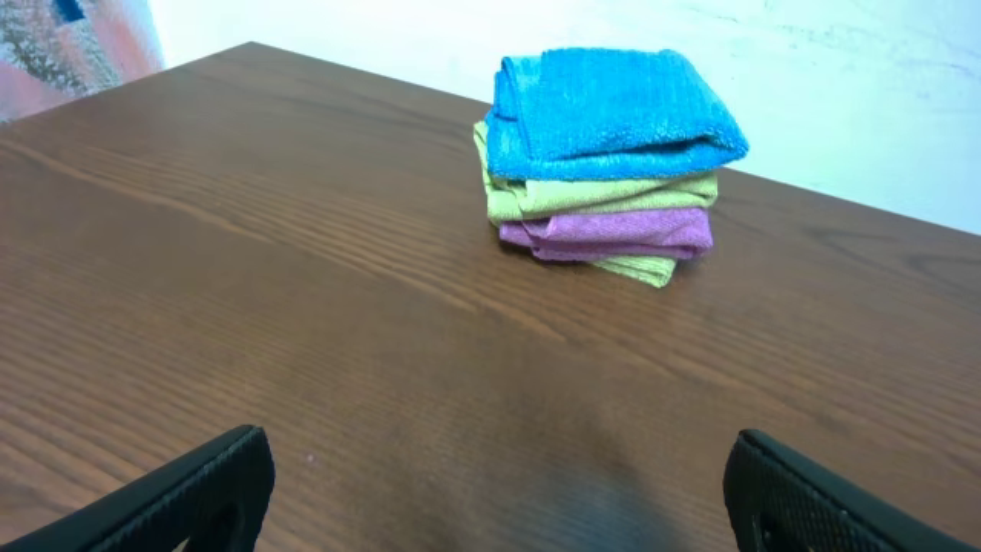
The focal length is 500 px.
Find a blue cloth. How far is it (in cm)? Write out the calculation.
Position in the image: (604, 114)
Edge pixels: (486, 117), (727, 110)
Apparent size = sqrt((727 - 486)^2 + (117 - 110)^2) = 241 px
Real size ≈ 16.1 cm
Distance from the camera = focal length * real size / apparent size = 500 * 16.1 / 241 = 33.4 cm
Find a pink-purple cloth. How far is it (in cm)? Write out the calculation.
Position in the image: (666, 232)
Edge pixels: (508, 242), (710, 232)
Apparent size = sqrt((710 - 508)^2 + (242 - 232)^2) = 202 px
Real size ≈ 14.5 cm
Distance from the camera = focal length * real size / apparent size = 500 * 14.5 / 202 = 35.9 cm
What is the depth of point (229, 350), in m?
0.288
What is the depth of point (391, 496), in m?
0.237
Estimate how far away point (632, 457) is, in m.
0.270
